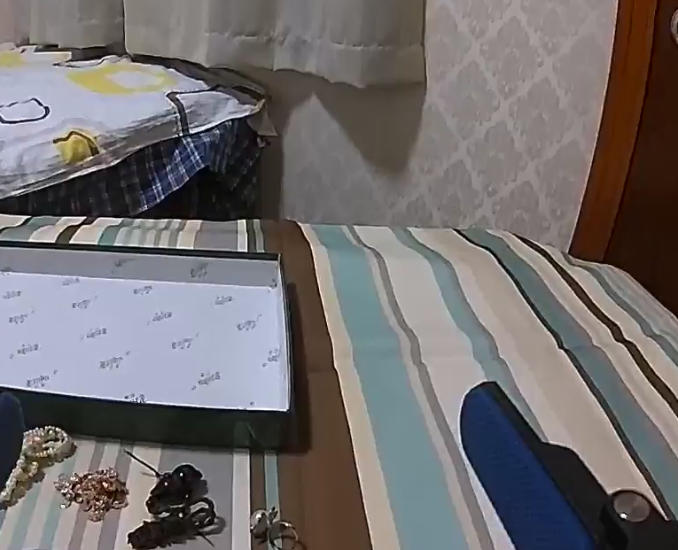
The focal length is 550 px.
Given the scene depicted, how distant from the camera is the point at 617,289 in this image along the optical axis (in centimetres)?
60.2

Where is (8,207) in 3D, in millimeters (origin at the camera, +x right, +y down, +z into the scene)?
(-545, -109, 778)

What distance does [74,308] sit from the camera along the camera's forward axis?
0.44 m

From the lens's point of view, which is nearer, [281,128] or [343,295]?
[343,295]

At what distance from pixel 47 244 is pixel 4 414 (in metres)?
0.44

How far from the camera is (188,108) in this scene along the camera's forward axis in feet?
3.42

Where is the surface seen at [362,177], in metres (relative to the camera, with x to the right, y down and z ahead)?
(0.050, -0.202, 1.126)

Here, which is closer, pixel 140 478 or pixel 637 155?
pixel 140 478

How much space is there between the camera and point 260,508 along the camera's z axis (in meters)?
0.30

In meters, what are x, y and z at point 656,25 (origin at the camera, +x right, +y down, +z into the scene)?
(0.528, -0.376, 0.693)

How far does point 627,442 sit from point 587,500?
1.203ft

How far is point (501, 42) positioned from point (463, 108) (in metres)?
0.14

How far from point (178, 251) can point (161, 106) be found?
629 mm

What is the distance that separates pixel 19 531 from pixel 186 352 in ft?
0.65

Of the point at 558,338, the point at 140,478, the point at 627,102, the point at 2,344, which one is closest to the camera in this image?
the point at 140,478

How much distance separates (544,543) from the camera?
8.0 cm

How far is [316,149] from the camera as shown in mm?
1163

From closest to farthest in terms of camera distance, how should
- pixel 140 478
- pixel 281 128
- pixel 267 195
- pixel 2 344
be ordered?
pixel 140 478, pixel 2 344, pixel 281 128, pixel 267 195

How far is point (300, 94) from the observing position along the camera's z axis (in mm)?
1130

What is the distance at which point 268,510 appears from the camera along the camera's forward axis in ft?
0.93

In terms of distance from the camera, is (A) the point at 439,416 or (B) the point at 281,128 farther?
(B) the point at 281,128

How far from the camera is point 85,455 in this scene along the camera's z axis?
0.999ft

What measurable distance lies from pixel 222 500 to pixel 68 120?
2.827 feet
